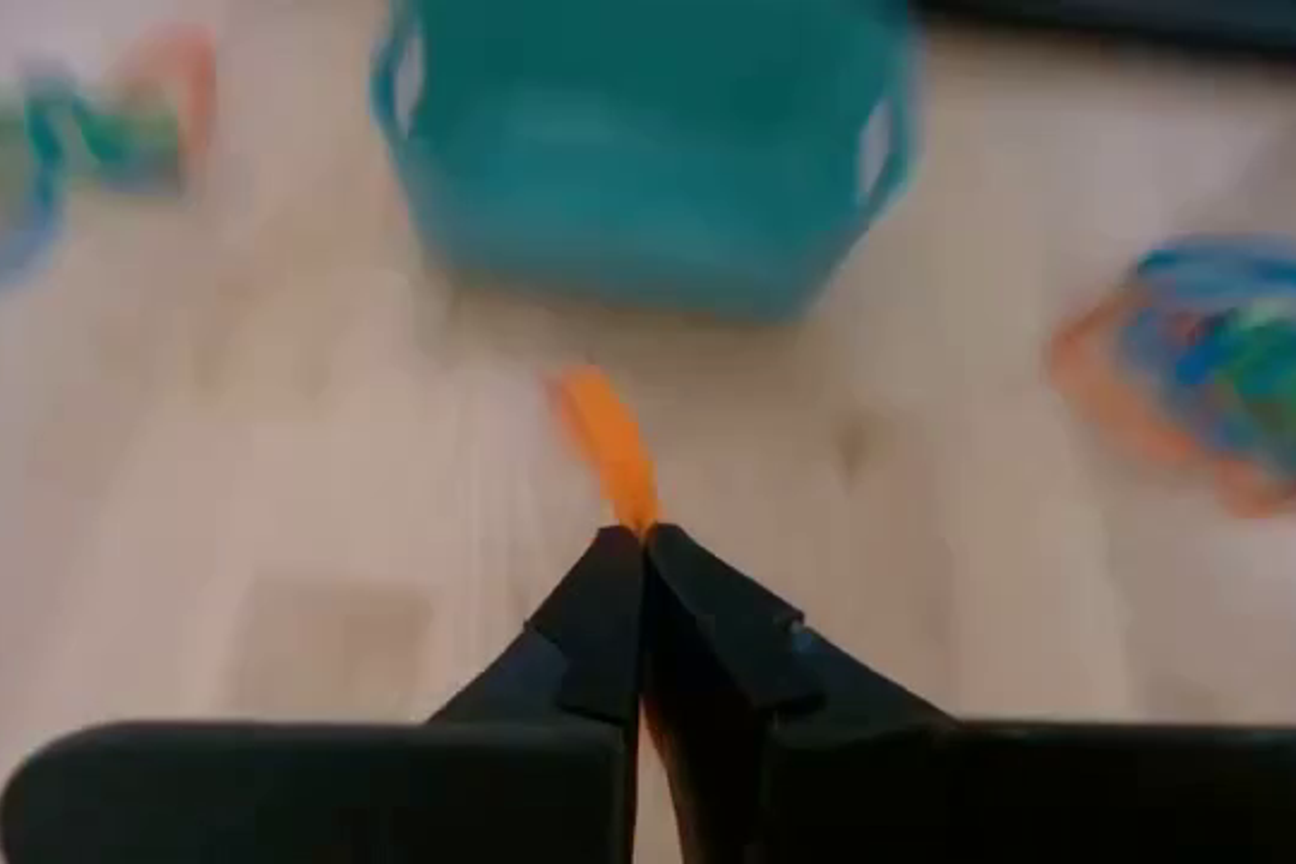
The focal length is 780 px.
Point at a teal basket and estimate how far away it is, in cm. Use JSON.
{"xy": [654, 145], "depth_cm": 29.4}
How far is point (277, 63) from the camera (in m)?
0.314
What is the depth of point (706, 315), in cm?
25.7
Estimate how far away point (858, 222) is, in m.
0.218
